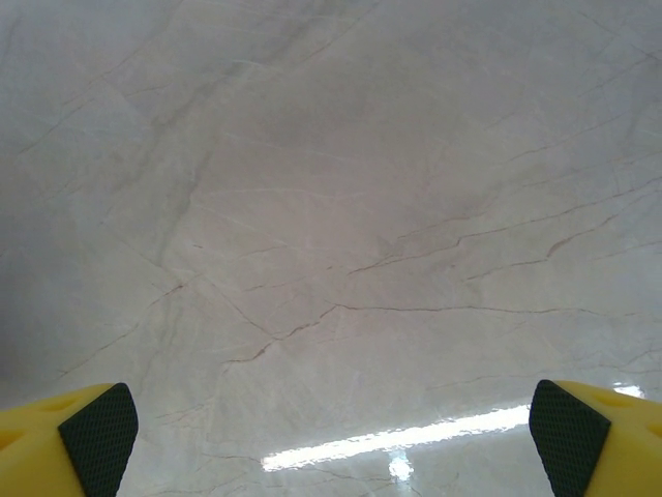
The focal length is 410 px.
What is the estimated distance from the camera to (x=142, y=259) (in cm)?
21.4

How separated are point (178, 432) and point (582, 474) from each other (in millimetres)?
198

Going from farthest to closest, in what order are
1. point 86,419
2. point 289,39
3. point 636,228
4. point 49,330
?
1. point 49,330
2. point 289,39
3. point 636,228
4. point 86,419

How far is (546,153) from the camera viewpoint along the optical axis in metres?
0.159

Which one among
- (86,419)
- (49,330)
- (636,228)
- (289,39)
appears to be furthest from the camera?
(49,330)

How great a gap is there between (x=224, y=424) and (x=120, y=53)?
199mm

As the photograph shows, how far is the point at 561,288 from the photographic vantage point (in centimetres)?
16.2

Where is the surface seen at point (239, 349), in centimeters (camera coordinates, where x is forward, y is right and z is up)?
(20.3, -4.3, -5.0)

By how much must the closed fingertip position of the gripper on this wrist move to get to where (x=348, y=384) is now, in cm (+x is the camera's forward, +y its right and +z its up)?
(9.6, 0.9, -2.8)

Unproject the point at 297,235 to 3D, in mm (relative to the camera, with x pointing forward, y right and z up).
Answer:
(190, -13, 7)

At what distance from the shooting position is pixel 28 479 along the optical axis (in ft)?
0.208

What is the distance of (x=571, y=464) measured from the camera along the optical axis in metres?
0.079

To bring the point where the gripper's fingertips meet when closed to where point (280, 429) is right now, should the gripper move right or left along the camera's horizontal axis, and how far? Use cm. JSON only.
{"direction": "left", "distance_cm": 2.4}

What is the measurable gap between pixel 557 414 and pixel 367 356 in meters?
0.107

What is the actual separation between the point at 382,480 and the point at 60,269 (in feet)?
0.677

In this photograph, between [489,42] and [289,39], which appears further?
[289,39]

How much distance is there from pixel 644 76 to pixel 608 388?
0.393 feet

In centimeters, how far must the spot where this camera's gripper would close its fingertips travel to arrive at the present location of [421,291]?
9.4

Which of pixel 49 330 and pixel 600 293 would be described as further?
pixel 49 330

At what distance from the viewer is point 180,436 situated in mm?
217

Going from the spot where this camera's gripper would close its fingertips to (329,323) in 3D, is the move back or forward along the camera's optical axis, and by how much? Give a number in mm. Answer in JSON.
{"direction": "forward", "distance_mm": 96}

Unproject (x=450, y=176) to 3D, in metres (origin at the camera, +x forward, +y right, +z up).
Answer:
(0.170, 0.052, 0.031)

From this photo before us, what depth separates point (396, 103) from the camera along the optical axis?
17.3cm

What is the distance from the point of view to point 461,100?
166 mm

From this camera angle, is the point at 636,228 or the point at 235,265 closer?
the point at 636,228

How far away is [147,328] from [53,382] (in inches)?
3.08

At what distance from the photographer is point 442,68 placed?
0.167 m
